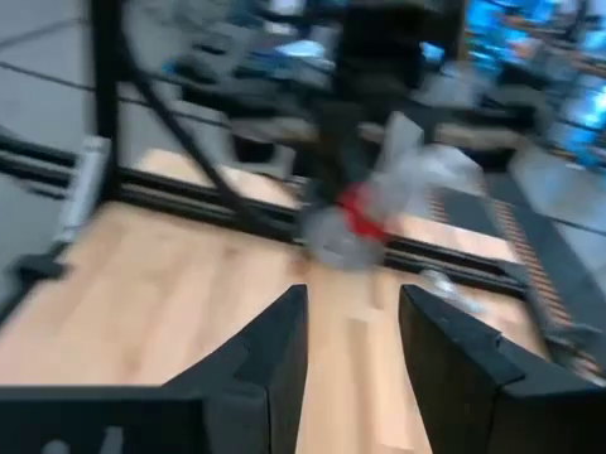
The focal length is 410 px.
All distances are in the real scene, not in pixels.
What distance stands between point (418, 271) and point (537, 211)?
2813mm

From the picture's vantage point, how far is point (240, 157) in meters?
0.263

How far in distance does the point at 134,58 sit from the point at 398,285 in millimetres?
499

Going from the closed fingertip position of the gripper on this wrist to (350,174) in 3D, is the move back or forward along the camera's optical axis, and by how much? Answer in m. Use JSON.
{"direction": "forward", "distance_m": 0.104}

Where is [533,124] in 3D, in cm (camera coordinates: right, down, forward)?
(13.2, -5.9, 22.9)

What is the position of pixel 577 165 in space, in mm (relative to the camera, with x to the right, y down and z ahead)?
(2844, -634, 4093)

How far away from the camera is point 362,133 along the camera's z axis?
219 mm

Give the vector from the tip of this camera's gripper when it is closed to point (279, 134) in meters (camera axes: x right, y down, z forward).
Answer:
(-0.029, -0.075, 0.140)

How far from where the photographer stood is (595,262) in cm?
261.4

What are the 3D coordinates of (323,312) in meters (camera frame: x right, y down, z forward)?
(0.030, 0.120, 0.578)

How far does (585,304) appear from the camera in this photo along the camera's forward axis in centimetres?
221.2

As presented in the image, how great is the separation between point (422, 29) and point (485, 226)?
263.2cm

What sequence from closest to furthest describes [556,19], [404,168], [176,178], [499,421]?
[499,421], [404,168], [176,178], [556,19]

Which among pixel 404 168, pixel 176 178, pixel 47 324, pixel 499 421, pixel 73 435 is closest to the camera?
pixel 73 435

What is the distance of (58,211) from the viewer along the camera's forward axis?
601 millimetres

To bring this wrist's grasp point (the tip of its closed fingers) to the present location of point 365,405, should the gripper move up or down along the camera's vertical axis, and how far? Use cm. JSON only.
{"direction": "down", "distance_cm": 19.3}

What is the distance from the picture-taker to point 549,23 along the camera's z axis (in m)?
4.219

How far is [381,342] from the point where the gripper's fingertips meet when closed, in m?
0.482

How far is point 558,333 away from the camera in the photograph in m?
0.626

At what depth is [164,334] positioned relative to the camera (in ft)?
1.603

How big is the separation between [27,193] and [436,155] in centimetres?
61.4

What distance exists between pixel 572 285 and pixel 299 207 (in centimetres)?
227.6

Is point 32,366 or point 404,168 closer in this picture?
point 404,168

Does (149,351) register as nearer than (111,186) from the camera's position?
Yes

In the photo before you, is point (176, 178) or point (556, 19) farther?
point (556, 19)

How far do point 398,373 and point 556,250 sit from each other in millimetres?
2608

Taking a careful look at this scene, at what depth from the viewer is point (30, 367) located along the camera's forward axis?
16.62 inches
